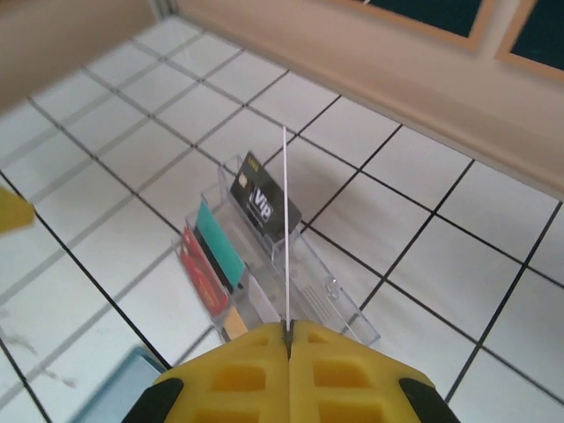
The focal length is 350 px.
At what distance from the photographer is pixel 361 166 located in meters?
0.430

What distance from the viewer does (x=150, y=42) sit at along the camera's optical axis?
2.030 ft

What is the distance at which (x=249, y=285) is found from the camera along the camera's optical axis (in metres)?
0.288

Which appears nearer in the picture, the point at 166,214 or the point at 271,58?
the point at 166,214

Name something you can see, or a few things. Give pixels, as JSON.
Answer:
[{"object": "thin credit card", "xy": [279, 231]}]

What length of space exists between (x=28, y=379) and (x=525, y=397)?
44.5 centimetres

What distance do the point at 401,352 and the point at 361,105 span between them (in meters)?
0.328

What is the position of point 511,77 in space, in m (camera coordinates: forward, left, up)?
(0.360, -0.241, 0.144)

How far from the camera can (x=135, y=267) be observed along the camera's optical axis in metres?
0.381

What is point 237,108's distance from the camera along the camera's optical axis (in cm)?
50.4

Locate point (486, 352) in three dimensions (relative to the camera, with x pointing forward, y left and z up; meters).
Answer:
(0.306, -0.182, -0.122)

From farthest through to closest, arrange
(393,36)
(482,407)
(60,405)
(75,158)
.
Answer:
(75,158), (393,36), (60,405), (482,407)

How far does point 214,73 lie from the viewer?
55.4cm

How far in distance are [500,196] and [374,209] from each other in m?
0.141

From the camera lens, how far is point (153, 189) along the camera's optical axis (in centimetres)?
43.7

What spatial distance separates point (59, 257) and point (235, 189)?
235 millimetres

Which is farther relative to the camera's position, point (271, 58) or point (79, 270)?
point (271, 58)

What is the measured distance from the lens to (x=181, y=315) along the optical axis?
0.348 meters
